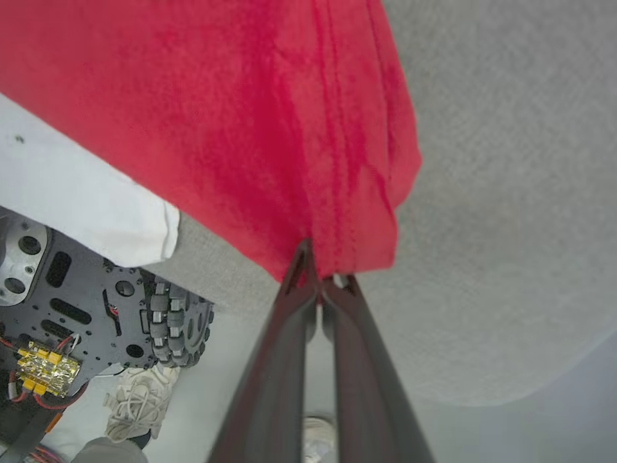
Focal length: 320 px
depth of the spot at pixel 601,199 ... 6.7 in
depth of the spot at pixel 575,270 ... 7.3 in
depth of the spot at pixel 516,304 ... 7.6 in
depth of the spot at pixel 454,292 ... 7.4 in
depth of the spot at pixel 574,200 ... 6.7 in
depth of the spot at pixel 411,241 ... 6.8 in
